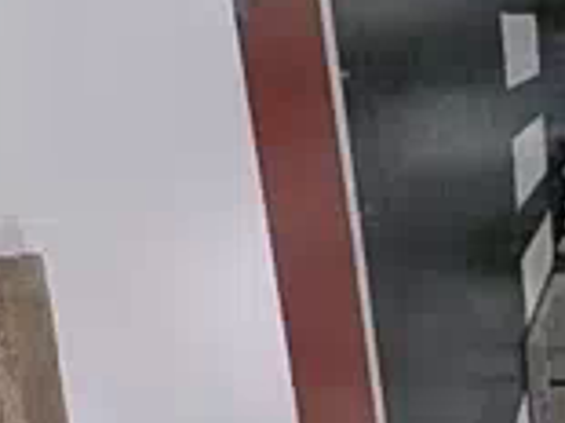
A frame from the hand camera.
Input: I'd like the distance from the camera to point (464, 395). Use centimeters. Use a full sentence.
Output: The camera is separated from point (464, 395) by 452 centimetres.
Input: Of point (78, 136) and point (457, 227), which lies nearer to the camera? Use a full sentence.
Output: The nearer to the camera, of point (78, 136) and point (457, 227), is point (78, 136).
Input: Estimate how far from the lens point (504, 41) is. Use centimeters. Use a full sentence.
Output: Point (504, 41) sits 634 centimetres from the camera.
